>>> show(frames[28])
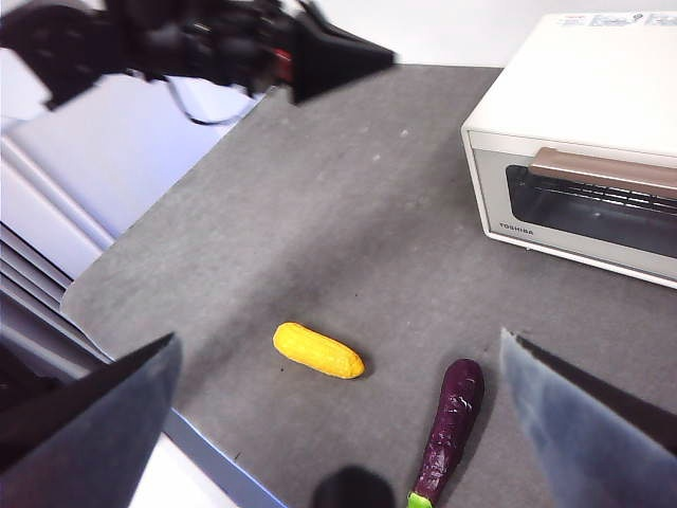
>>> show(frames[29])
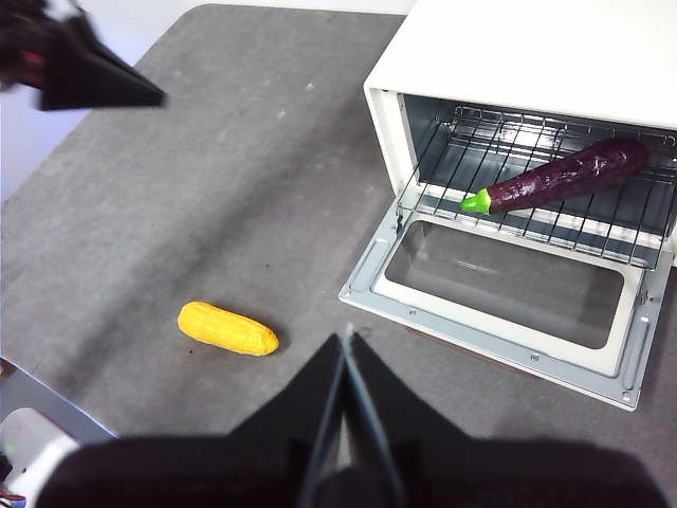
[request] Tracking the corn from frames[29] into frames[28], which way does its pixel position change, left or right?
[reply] right
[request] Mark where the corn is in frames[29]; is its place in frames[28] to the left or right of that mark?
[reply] right
